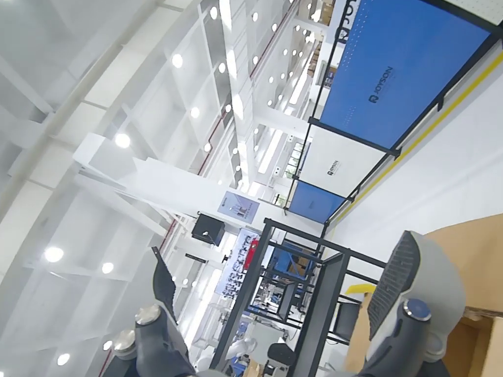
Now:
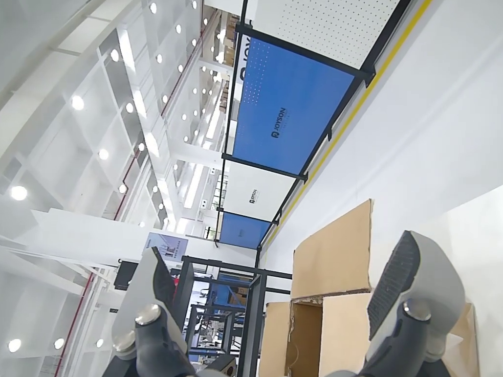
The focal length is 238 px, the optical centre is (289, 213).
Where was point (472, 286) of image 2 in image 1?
out of view
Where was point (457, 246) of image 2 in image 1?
out of view
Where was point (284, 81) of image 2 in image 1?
[392, 37]
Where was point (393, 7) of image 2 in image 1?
out of view
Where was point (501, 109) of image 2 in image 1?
out of view
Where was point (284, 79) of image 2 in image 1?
[393, 35]
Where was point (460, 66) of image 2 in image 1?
out of view
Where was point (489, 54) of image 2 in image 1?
out of view
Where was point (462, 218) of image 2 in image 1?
out of view
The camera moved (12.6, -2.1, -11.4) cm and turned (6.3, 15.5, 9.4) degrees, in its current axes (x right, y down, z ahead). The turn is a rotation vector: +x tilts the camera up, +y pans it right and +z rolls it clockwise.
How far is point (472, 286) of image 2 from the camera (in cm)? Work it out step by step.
Same point in image 1: out of view, so can't triangulate
Estimated depth ≈ 30.9 cm
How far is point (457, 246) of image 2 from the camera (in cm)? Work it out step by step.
Same point in image 1: out of view, so can't triangulate
Estimated depth ≈ 34.4 cm
